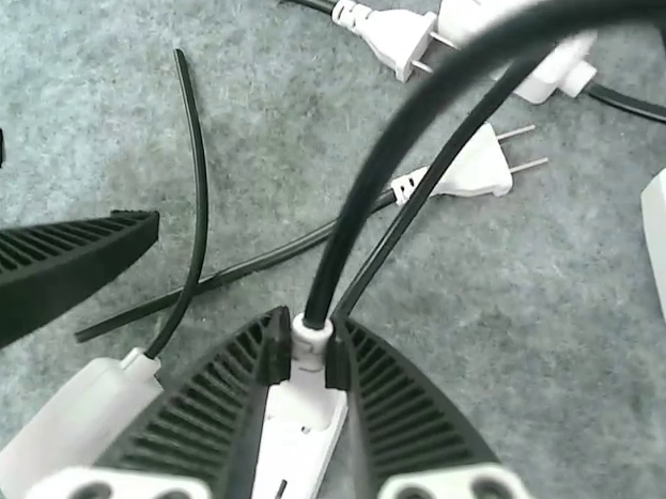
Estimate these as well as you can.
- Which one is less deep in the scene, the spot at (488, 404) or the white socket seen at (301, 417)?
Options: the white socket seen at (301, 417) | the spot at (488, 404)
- the white socket seen at (301, 417)
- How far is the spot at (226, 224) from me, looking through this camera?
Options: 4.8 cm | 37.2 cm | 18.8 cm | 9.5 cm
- 18.8 cm
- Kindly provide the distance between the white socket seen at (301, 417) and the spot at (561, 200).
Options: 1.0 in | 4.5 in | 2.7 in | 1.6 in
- 4.5 in
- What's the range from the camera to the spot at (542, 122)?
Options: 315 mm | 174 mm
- 174 mm
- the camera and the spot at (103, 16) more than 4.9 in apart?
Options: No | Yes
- Yes
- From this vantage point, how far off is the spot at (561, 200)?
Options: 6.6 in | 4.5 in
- 6.6 in
